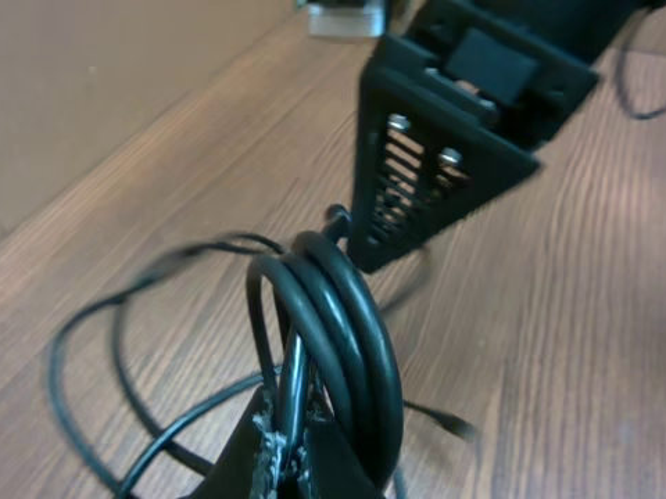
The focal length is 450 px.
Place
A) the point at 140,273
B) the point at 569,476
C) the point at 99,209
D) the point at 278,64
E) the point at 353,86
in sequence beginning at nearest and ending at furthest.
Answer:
the point at 569,476 → the point at 140,273 → the point at 99,209 → the point at 353,86 → the point at 278,64

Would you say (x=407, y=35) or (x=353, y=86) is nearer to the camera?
(x=407, y=35)

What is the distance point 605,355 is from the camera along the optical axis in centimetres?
40.5

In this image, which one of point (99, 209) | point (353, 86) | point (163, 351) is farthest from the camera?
point (353, 86)

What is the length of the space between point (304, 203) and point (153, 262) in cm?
18.3

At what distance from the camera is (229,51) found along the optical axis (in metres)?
0.74

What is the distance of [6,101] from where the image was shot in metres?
0.45

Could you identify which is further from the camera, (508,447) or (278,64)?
(278,64)

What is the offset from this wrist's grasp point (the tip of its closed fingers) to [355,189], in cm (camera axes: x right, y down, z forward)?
(1.7, -5.8, 8.4)

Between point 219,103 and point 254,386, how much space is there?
1.499ft

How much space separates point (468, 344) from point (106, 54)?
0.54m

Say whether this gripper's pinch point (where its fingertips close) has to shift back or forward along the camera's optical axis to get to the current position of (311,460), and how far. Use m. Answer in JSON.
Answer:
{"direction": "back", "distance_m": 0.031}

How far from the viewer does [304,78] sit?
71.6cm

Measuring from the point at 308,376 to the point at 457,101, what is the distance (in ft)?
0.33

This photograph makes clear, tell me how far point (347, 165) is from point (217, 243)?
0.20 metres

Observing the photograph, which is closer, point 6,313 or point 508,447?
point 508,447

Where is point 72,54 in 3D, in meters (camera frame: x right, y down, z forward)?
(-0.304, -0.228, 0.501)

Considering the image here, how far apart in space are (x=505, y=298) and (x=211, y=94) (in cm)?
51.5

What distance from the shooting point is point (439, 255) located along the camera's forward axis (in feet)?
1.57

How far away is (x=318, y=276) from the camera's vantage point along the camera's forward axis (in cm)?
9.5

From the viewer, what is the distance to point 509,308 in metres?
0.44

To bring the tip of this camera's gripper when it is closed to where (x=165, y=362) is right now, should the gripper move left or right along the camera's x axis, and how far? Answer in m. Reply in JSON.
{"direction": "left", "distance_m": 0.143}

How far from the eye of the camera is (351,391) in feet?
0.30

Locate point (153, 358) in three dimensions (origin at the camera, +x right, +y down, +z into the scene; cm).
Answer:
(-16.4, 9.9, 39.8)

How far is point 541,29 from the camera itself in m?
0.16

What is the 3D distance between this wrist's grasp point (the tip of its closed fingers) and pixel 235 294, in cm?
36.1

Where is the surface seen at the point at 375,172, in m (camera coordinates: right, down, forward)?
(0.015, -0.029, 0.171)
